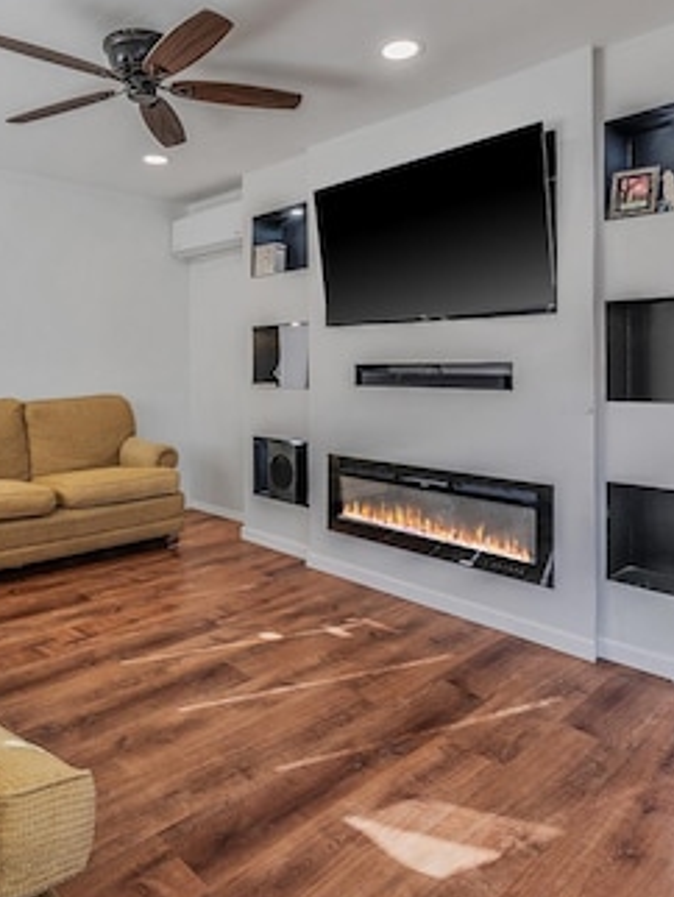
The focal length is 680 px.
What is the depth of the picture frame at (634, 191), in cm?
269.1
